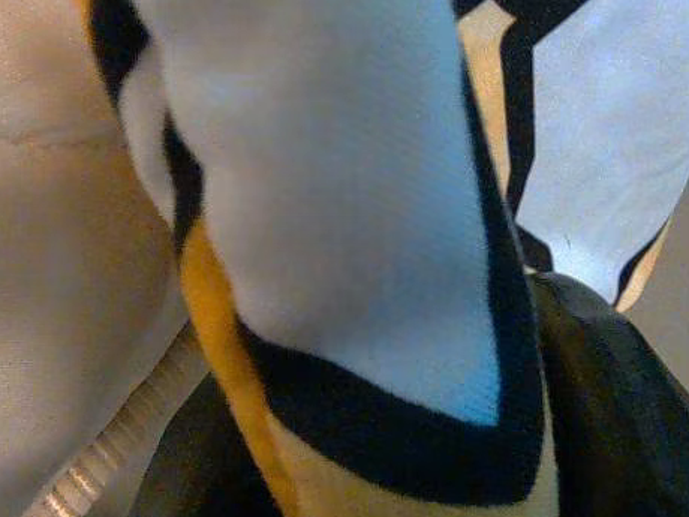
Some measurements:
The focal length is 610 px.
Distance from camera to the spot at pixel column 571, row 144: does it exceed 0.2m? Yes or no?
=> no
The spot at pixel column 623, row 349 is how far from the camera (meters)? A rough figure will do. Answer in a sentence.
=> The spot at pixel column 623, row 349 appears at a camera distance of 0.07m.
I need to know: is the spot at pixel column 563, row 343 nearer the camera than the spot at pixel column 602, row 26 is? Yes or no?
=> yes
How far back from the lens is the spot at pixel column 644, row 387 (meters)? A rough figure will do. Answer in a sentence.
=> In this image, the depth of the spot at pixel column 644, row 387 is roughly 0.06m.
